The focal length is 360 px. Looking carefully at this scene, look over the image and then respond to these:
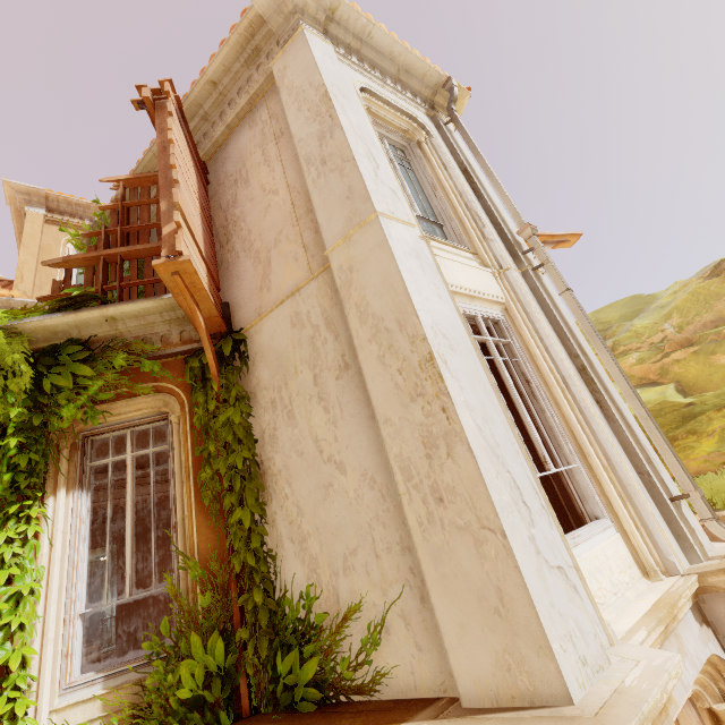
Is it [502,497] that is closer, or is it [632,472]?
[502,497]

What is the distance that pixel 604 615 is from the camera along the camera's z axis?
9.66 feet

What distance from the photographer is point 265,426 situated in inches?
163

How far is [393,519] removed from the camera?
9.79 feet

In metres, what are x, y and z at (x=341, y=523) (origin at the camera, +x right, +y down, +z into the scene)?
(-0.19, 1.46, 3.27)

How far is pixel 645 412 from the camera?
4.18 meters

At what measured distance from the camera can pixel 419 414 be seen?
2877mm

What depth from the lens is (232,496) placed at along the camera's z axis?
12.7 feet

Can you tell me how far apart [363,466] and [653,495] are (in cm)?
324

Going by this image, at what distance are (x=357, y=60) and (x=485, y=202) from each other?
3146mm

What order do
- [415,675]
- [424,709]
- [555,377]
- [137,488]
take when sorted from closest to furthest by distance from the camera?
[424,709], [415,675], [555,377], [137,488]

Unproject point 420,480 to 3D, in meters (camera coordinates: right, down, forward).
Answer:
(0.44, 0.90, 2.76)

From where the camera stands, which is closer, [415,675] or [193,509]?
[415,675]

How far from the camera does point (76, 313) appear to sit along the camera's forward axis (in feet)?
14.4

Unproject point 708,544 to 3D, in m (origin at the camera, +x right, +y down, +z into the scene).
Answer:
(3.68, 1.93, 3.85)

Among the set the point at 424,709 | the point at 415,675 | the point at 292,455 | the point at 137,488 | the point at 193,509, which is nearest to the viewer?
the point at 424,709

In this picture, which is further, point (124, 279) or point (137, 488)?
point (137, 488)

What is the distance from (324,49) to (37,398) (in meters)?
6.08

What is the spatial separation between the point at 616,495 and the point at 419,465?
2.53m

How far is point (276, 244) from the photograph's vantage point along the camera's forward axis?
4.77m

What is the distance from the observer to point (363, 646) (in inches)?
113

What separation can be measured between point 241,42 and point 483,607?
771cm

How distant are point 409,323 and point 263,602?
9.69 feet
